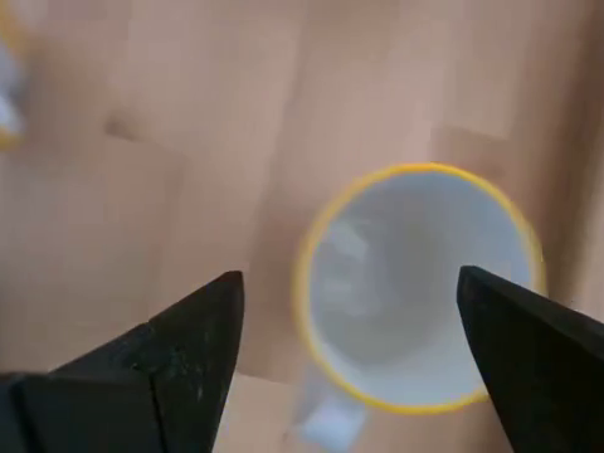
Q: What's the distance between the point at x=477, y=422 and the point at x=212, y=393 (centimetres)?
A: 22.1 centimetres
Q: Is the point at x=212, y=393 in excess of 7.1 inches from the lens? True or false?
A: false
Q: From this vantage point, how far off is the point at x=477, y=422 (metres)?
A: 0.243 metres
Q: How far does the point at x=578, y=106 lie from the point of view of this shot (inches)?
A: 10.1 inches
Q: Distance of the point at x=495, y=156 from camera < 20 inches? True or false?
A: true
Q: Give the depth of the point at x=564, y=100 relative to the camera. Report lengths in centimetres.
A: 25.6 centimetres
